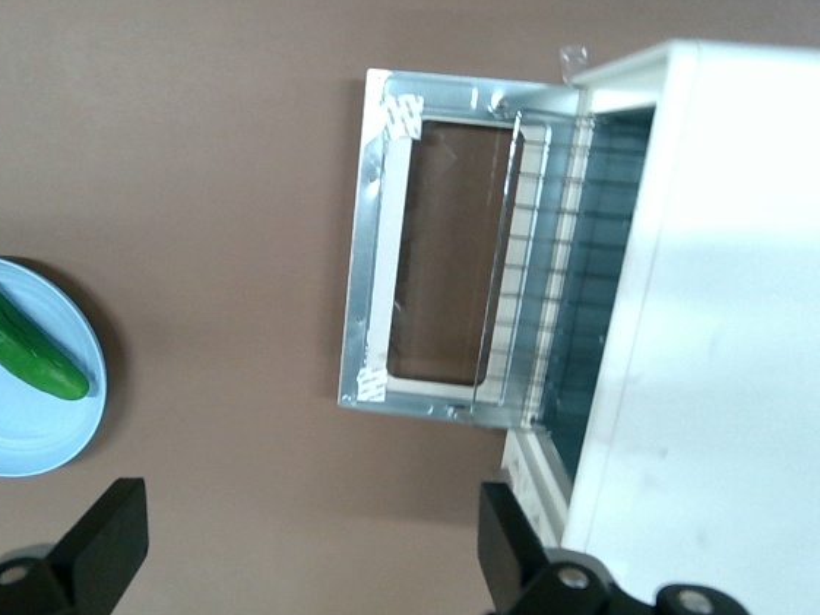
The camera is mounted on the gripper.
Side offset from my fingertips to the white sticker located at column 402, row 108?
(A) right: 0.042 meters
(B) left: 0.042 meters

A

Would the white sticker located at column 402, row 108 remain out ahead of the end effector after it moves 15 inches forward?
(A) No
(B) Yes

A

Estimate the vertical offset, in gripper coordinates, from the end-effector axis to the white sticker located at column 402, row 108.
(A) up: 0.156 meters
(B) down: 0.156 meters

A

